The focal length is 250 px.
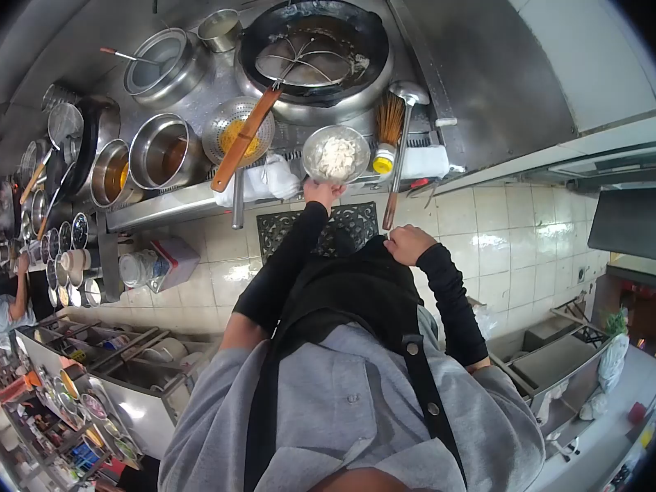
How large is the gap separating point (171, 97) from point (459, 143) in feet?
3.60

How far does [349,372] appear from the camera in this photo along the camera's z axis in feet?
0.73

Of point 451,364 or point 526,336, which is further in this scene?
point 526,336

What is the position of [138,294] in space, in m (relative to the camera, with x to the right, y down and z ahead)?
(-1.618, 0.404, 1.679)

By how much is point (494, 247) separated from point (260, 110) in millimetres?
1717

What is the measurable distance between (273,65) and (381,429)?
780 millimetres

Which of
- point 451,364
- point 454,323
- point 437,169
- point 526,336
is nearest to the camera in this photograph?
point 451,364

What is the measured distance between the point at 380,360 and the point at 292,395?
0.10 metres

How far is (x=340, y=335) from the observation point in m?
0.30

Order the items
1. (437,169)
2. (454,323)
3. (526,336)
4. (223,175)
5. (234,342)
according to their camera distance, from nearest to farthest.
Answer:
(234,342) < (454,323) < (223,175) < (437,169) < (526,336)

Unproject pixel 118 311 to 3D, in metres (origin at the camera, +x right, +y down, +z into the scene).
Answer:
(-1.953, 0.602, 1.693)

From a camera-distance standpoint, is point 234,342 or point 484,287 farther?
point 484,287

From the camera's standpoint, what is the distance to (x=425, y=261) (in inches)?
16.99

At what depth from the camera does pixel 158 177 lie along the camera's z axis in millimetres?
729

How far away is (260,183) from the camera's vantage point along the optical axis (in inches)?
28.47

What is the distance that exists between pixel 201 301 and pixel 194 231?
0.51 meters

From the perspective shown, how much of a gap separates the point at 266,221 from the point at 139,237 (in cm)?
109.7

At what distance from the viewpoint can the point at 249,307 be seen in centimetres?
40.4

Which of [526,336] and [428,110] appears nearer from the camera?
[428,110]

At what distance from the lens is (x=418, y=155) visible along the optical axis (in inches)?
27.61

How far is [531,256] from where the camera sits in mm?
1535

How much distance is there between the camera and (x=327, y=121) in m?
0.76

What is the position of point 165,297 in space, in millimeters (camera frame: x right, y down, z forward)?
(-1266, 395, 1639)
